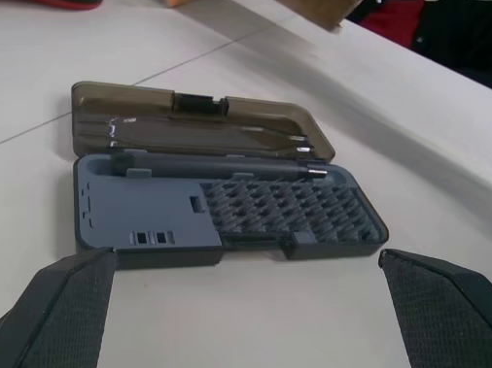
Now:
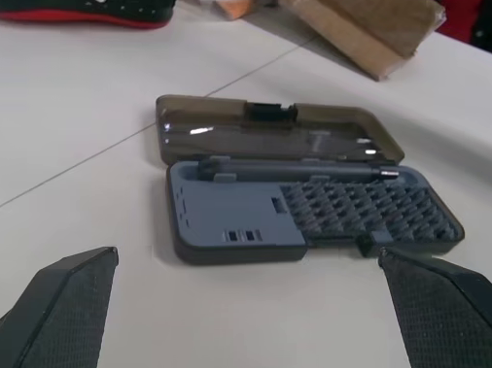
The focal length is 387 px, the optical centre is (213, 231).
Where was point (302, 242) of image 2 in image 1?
[219, 244]
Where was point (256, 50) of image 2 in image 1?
[193, 40]
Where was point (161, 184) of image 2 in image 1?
[70, 179]
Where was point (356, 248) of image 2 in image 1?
[279, 250]
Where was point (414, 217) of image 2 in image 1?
[339, 217]
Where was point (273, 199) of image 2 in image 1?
[192, 197]
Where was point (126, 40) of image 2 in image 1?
[50, 20]
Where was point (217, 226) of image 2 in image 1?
[125, 227]
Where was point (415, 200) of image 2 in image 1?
[342, 200]
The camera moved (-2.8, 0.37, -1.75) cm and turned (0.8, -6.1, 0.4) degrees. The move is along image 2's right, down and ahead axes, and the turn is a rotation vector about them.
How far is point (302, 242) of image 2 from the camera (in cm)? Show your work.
In image 1: (219, 244)
Lens distortion: small
Corrected for the turn = (219, 244) rotated by (-0.8, 6.1, -0.4) degrees = (261, 249)
Disparity in x = 261 - 302 = -41 px
Pixels from centre = 261 - 213 = 48 px
Depth = (focal length * move right - pixels from centre * move ahead) / disparity = (387 * (-2.8) - 48 * (-1.75)) / (-41) = (-1083.6 - (-84)) / (-41) = -999.6 / (-41) = 24.4 cm
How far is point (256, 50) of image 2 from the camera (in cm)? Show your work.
In image 1: (193, 40)
Lens distortion: small
Corrected for the turn = (193, 40) rotated by (-0.8, 6.1, -0.4) degrees = (233, 47)
Disparity in x = 233 - 256 = -23 px
Pixels from centre = 233 - 213 = 20 px
Depth = (focal length * move right - pixels from centre * move ahead) / disparity = (387 * (-2.8) - 20 * (-1.75)) / (-23) = (-1083.6 - (-35)) / (-23) = -1048.6 / (-23) = 45.6 cm
